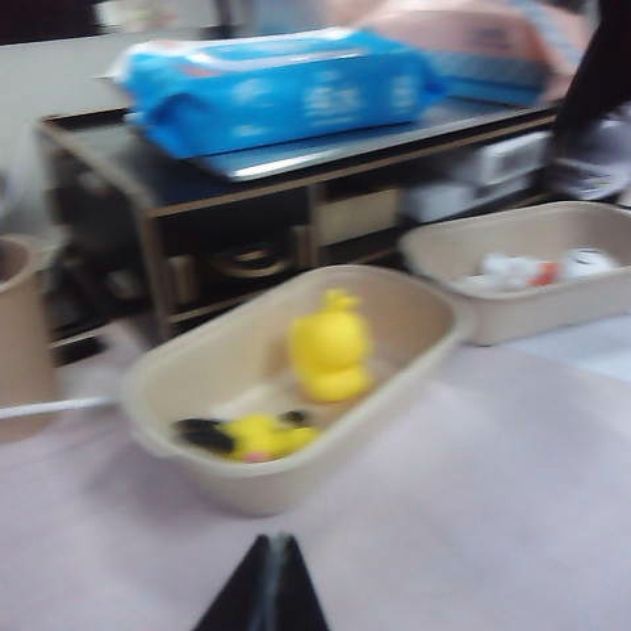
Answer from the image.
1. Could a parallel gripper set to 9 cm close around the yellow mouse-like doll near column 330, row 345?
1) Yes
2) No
1
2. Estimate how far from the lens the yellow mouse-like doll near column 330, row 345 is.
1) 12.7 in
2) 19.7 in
1
